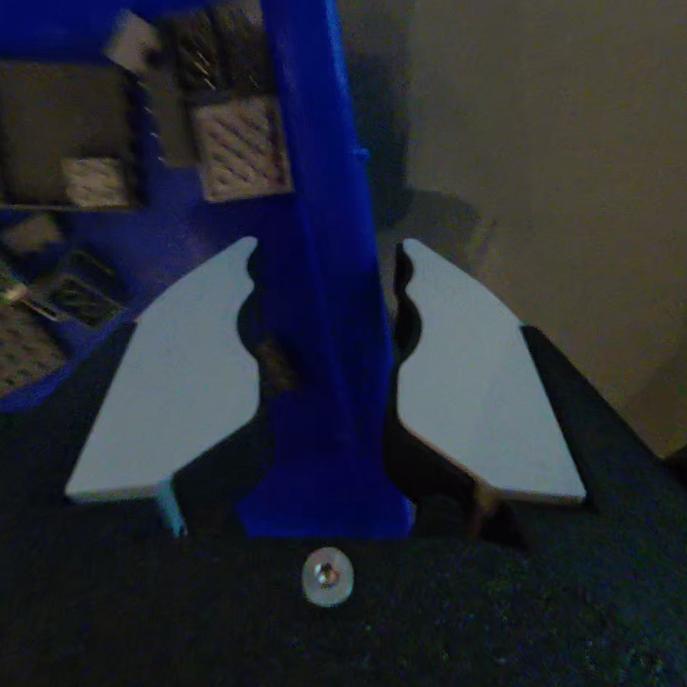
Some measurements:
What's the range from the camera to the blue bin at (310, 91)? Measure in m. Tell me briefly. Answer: About 0.102m from the camera.
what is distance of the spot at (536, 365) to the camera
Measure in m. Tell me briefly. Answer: 0.086m or so.
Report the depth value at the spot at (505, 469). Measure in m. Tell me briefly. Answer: Estimated at 0.069m.
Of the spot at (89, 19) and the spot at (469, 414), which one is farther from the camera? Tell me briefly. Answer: That would be the spot at (89, 19).
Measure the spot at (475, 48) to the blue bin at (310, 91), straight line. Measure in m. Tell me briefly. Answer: Roughly 0.077m in a straight line.
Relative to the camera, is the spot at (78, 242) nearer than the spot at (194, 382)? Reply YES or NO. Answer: NO
